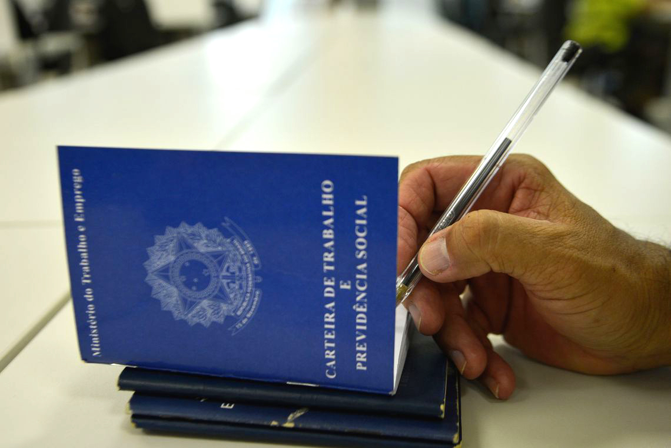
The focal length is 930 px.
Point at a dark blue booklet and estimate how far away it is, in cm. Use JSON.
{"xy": [235, 264], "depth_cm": 35.0}
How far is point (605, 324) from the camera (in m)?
0.380
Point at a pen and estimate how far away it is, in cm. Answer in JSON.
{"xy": [494, 155], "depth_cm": 39.9}
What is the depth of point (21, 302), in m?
0.497
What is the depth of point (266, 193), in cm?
34.1
